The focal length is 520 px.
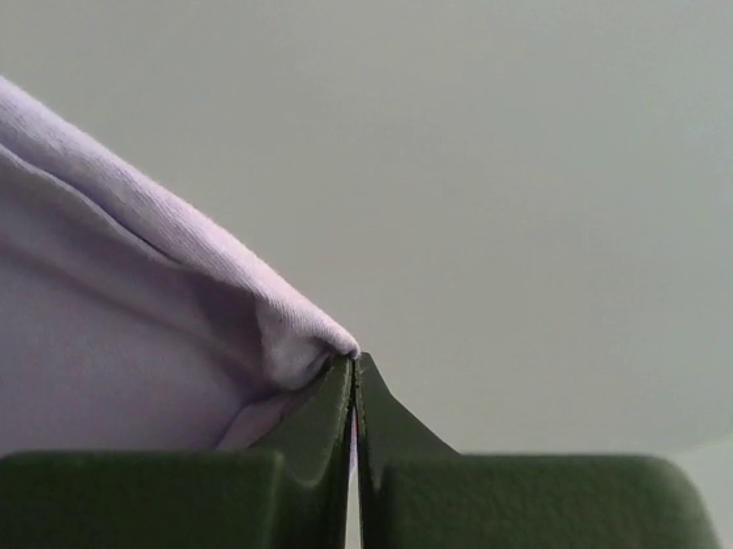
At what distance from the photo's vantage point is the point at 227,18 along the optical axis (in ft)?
2.190

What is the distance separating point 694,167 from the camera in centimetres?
53.5

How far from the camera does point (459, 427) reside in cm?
70.6

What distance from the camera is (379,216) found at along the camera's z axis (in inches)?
26.31

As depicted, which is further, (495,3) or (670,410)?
(670,410)

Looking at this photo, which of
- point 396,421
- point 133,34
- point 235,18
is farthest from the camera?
point 133,34

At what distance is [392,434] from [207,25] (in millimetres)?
720

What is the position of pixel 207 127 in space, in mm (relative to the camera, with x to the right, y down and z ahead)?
(-219, -203, 716)

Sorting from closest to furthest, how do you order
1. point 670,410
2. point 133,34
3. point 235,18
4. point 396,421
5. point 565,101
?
point 396,421, point 565,101, point 670,410, point 235,18, point 133,34

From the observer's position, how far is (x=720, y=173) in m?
0.528

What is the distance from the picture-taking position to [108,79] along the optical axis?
74.7 centimetres

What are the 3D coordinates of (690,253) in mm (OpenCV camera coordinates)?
(347, -22, 553)

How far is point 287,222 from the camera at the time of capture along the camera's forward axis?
71.3cm

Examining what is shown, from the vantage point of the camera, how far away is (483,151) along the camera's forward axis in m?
0.605

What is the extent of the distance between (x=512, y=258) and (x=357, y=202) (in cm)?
20.7

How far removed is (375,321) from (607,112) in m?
0.373

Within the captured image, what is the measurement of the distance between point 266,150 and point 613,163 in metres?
0.424

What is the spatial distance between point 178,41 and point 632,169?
1.934 ft

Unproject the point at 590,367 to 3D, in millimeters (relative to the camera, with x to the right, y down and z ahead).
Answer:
(272, 113, 622)

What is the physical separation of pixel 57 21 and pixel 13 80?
0.133 meters

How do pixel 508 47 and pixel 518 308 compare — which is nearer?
pixel 508 47

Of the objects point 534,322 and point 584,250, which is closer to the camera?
point 584,250

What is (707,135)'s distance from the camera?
1.723 feet
